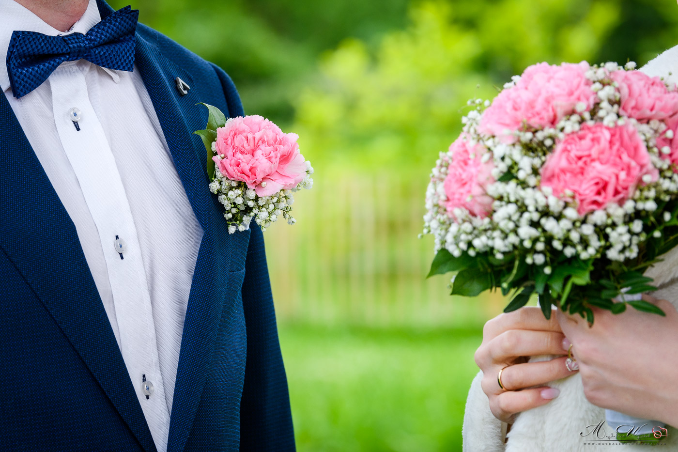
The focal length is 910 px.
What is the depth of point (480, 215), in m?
0.65
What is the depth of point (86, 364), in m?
0.71
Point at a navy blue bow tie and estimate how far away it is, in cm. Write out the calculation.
Location: (70, 48)
Edges: (7, 69), (135, 29)
Span in the image = sqrt((135 - 7)^2 + (69 - 29)^2) = 134 px
Real span ≈ 11.5 cm
Distance = focal length * real span / span in the image = 910 * 11.5 / 134 = 78.1 cm
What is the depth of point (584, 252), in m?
0.63
